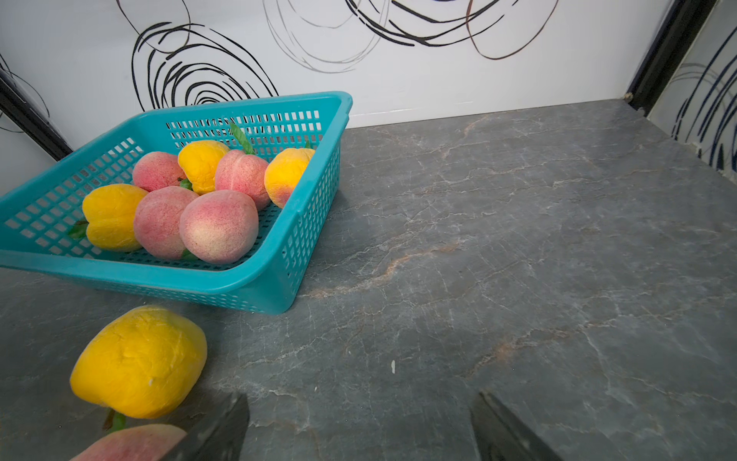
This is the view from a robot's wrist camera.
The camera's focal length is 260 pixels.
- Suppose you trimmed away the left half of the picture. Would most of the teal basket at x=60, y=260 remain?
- no
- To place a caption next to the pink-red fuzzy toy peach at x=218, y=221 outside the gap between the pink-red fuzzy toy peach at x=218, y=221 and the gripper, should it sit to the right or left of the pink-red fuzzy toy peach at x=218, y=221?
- left
